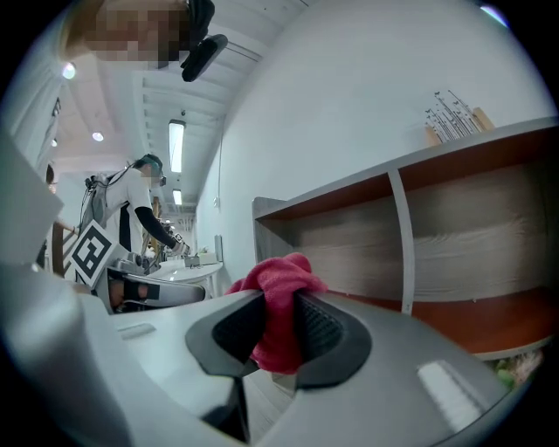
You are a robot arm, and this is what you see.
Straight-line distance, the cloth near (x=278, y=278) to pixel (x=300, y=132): 47.0 centimetres.
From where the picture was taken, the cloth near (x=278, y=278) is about 9.4 centimetres away.
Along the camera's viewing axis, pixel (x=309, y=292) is 9.1 centimetres out.
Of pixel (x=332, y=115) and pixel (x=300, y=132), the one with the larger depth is pixel (x=300, y=132).
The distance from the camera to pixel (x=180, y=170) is 192.5 centimetres.
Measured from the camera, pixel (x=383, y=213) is 22.0 centimetres away.
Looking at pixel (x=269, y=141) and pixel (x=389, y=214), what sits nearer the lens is pixel (x=389, y=214).
